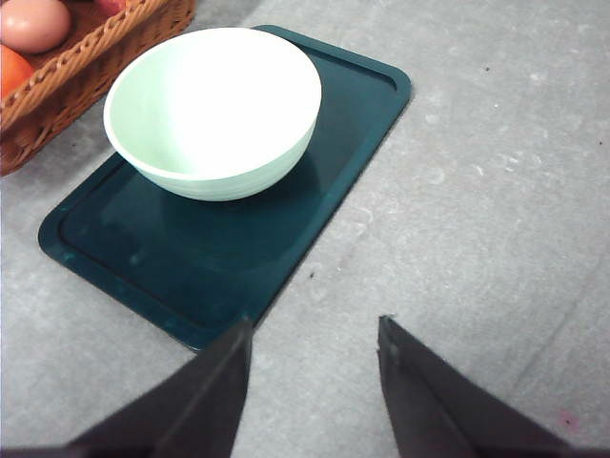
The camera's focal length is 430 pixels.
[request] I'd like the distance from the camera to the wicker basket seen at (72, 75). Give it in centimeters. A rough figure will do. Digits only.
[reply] 30
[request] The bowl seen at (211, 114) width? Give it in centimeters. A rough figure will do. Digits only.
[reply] 12
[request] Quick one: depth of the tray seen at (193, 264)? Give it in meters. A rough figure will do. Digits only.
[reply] 0.27
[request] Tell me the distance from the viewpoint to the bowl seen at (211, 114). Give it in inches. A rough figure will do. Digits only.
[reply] 12
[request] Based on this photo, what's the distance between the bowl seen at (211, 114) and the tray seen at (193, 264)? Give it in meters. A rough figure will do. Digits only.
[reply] 0.12
